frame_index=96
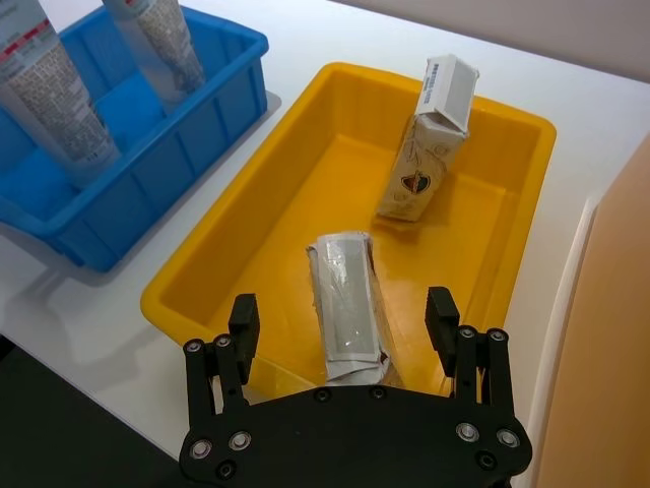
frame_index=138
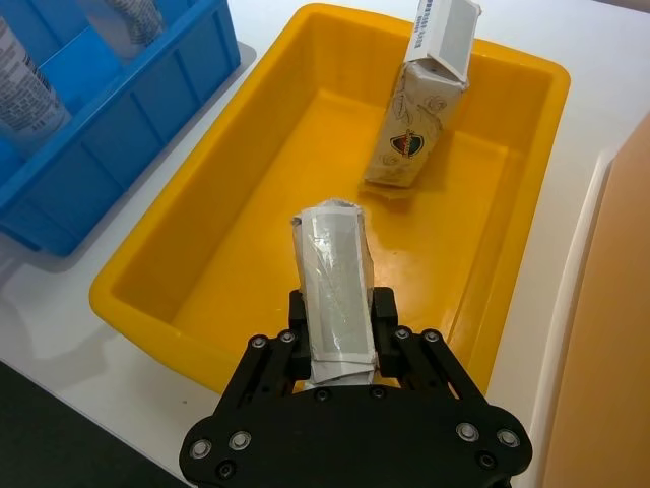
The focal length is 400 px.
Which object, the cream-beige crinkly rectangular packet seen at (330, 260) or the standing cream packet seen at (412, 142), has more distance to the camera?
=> standing cream packet
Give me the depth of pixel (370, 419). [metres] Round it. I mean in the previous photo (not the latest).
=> 0.11
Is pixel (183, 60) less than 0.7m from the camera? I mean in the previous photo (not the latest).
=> Yes.
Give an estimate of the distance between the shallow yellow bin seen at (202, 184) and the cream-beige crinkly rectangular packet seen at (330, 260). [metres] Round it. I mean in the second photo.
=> 0.12
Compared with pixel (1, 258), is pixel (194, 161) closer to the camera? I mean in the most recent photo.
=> Yes.
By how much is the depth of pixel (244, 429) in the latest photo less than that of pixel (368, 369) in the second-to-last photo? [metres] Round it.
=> 0.04
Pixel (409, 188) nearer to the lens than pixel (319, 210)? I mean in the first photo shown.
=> Yes.
